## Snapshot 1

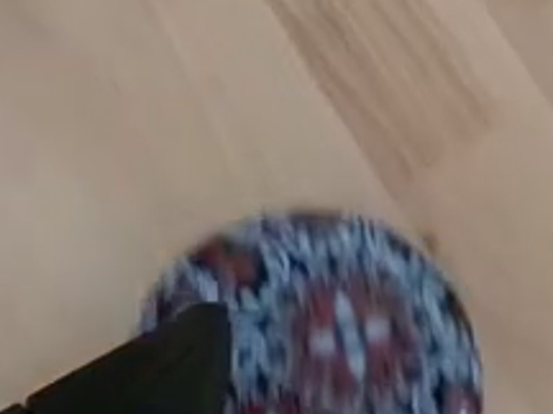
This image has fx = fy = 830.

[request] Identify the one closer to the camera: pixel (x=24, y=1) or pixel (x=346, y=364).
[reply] Pixel (x=346, y=364)
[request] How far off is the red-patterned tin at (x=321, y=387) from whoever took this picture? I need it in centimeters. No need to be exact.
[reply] About 14 centimeters
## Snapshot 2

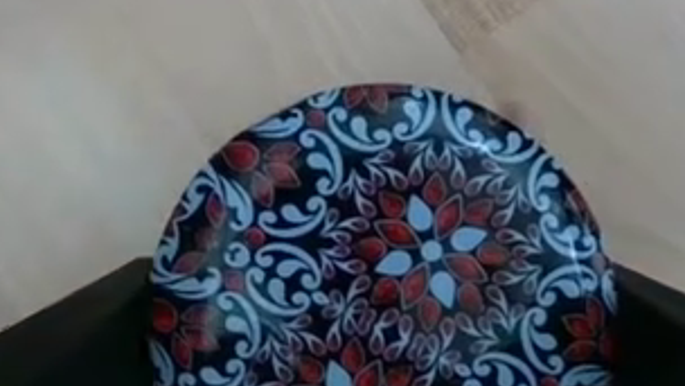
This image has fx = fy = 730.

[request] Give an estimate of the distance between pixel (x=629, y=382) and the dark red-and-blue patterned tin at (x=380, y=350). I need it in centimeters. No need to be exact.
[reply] About 3 centimeters
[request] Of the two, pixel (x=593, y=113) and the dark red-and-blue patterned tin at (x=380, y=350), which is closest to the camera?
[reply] The dark red-and-blue patterned tin at (x=380, y=350)
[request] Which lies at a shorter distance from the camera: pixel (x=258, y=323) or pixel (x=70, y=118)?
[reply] Pixel (x=258, y=323)
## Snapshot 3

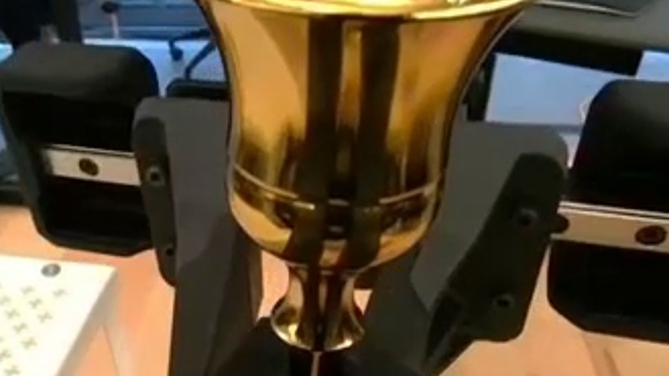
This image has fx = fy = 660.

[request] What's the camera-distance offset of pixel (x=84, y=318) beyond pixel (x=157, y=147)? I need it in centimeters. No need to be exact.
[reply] About 13 centimeters
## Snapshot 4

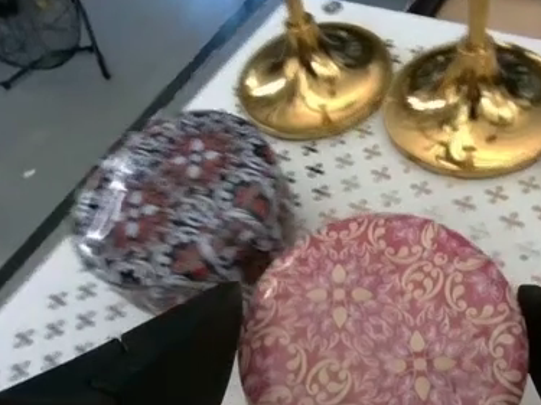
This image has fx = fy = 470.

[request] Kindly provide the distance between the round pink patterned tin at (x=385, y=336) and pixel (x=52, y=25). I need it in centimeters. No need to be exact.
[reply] About 217 centimeters
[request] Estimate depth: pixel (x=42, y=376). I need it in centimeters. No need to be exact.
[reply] About 7 centimeters
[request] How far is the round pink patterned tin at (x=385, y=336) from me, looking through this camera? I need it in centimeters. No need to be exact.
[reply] About 8 centimeters
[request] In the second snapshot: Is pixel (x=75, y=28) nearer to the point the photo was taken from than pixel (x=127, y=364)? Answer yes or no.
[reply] No
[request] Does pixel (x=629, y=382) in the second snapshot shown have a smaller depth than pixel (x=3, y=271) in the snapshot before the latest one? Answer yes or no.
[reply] Yes
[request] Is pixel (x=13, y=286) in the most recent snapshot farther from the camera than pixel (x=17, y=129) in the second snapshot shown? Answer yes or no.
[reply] Yes
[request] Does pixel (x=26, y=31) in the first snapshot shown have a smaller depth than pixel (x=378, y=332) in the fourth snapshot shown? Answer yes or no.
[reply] No
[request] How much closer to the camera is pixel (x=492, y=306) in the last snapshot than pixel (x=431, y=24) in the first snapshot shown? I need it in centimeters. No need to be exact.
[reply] 12 centimeters
